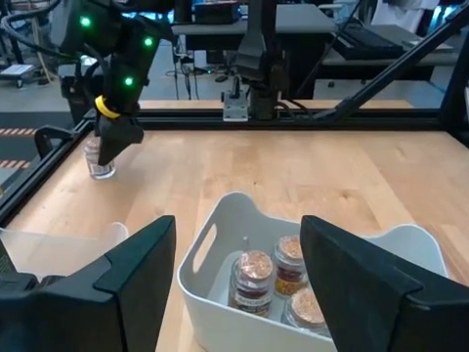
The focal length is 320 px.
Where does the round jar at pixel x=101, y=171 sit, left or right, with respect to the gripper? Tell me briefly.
I'd say left.
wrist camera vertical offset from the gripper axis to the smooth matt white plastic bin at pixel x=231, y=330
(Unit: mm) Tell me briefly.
Roughly 130 millimetres down.
